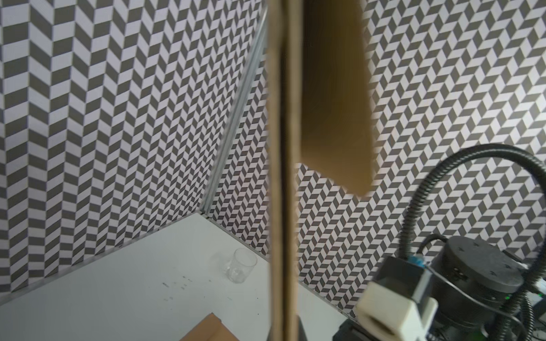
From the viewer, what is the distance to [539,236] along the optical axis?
573 millimetres

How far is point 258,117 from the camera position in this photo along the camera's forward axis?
0.79 m

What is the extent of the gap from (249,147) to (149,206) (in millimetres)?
364

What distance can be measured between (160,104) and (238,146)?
12.82 inches

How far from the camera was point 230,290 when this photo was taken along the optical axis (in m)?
0.62

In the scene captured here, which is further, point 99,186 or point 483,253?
point 99,186

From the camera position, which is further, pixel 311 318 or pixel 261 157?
pixel 261 157

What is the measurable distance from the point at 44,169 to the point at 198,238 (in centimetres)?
43.4

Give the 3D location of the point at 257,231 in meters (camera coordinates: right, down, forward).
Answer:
(-0.057, 0.218, 0.847)

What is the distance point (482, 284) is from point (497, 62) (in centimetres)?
60.8

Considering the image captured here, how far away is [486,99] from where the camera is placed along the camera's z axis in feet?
1.88

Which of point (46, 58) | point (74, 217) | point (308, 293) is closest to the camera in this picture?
point (46, 58)

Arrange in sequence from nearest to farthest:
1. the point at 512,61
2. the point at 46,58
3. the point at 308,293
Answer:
the point at 46,58 → the point at 512,61 → the point at 308,293

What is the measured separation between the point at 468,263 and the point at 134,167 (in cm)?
61.9

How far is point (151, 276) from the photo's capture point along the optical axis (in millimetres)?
570

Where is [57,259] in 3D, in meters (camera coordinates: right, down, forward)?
(-0.474, 0.184, 0.484)

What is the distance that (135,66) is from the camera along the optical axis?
0.45 metres

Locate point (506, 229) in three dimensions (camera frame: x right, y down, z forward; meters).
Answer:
(0.611, 0.145, 0.593)

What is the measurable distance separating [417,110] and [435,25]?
188mm

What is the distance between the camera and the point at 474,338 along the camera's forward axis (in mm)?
202

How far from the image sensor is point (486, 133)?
0.58 metres

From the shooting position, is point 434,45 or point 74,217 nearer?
point 74,217

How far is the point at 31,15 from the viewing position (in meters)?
0.31
